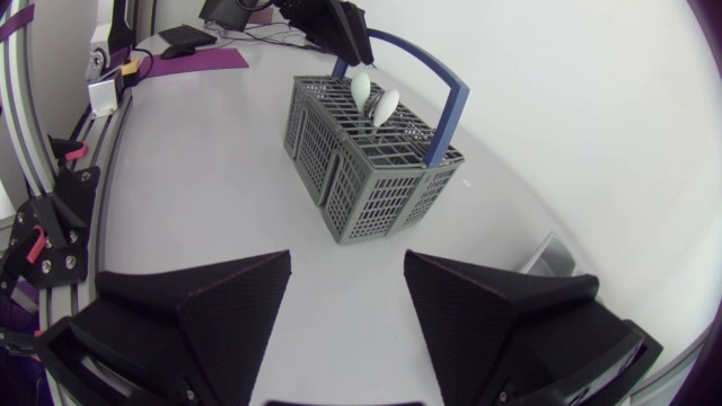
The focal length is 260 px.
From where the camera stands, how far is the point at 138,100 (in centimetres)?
39.1

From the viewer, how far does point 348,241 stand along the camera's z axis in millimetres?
296

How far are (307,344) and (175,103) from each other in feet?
1.65

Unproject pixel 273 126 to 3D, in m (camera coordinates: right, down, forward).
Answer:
(-0.141, -0.115, 0.444)

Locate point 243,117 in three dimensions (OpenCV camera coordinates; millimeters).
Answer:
(-203, -136, 440)

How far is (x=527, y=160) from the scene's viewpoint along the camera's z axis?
1.998 ft

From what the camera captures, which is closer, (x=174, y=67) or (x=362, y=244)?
(x=362, y=244)

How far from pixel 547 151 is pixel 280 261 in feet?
2.43

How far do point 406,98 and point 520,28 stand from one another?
45.3 centimetres

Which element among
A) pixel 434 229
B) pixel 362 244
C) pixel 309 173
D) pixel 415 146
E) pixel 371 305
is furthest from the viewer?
pixel 434 229

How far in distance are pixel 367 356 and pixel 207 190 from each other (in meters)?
0.27

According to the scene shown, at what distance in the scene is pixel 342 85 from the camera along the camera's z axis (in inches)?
13.76

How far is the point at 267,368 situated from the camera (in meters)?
0.17

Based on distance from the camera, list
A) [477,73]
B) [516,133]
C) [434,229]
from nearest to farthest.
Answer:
[434,229] < [516,133] < [477,73]

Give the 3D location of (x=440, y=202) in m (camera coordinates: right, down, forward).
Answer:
(0.154, 0.021, 0.422)

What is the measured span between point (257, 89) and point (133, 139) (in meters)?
0.32

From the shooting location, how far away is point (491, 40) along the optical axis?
60.0 centimetres

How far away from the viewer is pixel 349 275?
10.66 inches

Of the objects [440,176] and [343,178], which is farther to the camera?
[440,176]

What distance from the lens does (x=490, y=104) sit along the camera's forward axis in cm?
67.0

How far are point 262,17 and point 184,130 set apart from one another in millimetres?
2000

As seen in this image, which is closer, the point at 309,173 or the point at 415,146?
the point at 415,146

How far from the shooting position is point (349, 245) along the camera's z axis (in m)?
0.30
